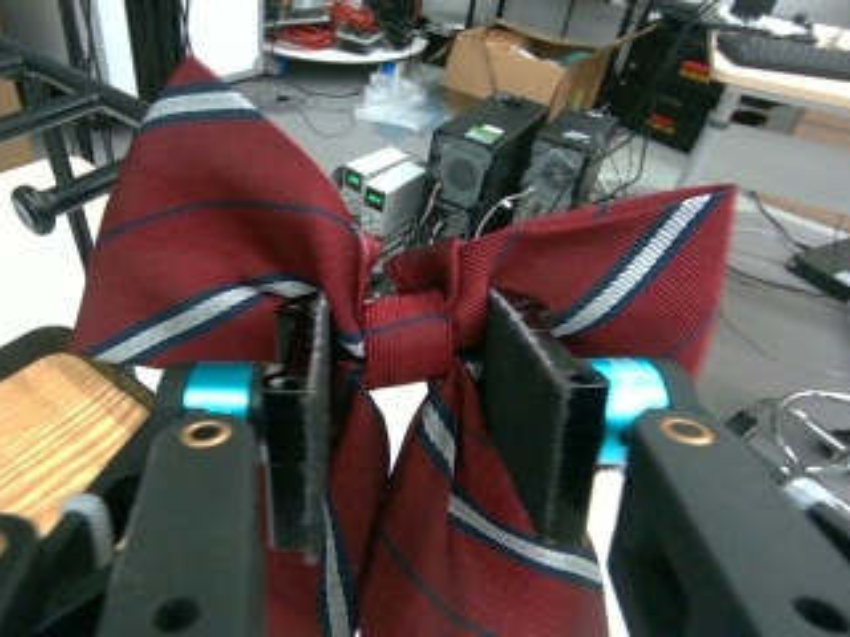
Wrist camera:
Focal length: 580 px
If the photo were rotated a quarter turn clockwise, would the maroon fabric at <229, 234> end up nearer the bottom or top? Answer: top
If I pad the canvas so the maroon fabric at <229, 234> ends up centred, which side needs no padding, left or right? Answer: right
